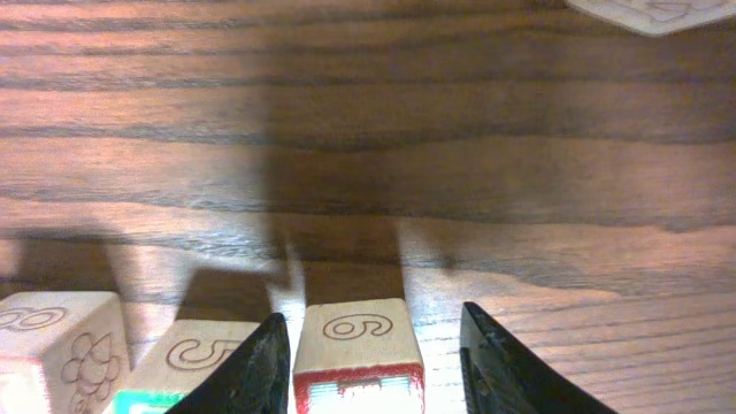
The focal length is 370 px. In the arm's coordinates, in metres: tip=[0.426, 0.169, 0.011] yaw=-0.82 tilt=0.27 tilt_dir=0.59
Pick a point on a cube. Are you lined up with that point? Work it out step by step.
Cube: at (359, 367)
Where the gripper would land: (363, 342)
Error right in the image: about -0.001 m
Error up in the image: about 0.001 m
Image right, in the arm's axes = (cos(yaw), sin(yaw)) = (cos(-0.82), sin(-0.82)) = (0.682, -0.731)
Image up, in the arm's axes = (-sin(yaw), cos(yaw)) = (0.731, 0.682)
Move = error right * image right + error up * image up = -0.001 * (0.682, -0.731) + 0.001 * (0.731, 0.682) = (0.000, 0.001) m
New position = tip + move = (0.426, 0.169) + (0.000, 0.001) = (0.426, 0.170) m
Distance to move = sqrt(0.000^2 + 0.001^2) = 0.001 m
Lined up (within 0.02 m)? 0.001 < 0.02, so yes
